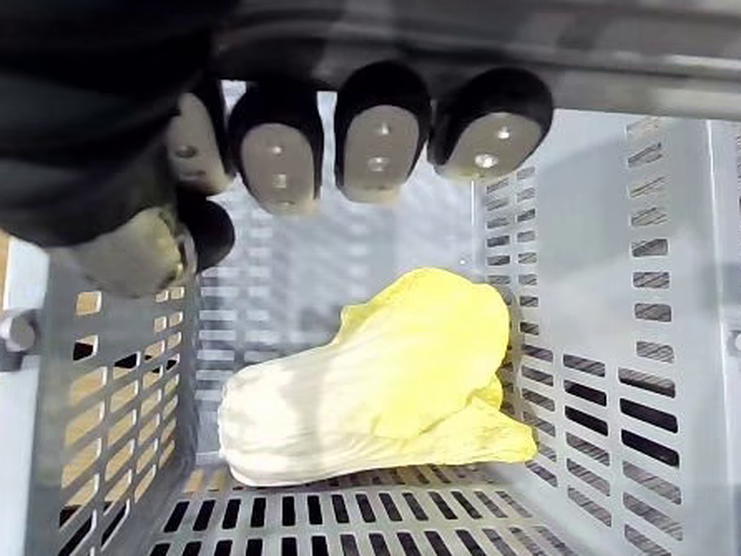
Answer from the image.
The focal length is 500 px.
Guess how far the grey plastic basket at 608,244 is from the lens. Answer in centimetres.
23.3 centimetres

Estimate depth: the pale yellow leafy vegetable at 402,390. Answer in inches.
11.3 inches

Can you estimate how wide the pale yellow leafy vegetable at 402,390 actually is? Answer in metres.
0.092 metres

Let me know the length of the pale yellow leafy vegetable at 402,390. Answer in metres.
0.161 metres

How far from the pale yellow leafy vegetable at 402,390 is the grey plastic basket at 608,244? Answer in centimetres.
13.2 centimetres

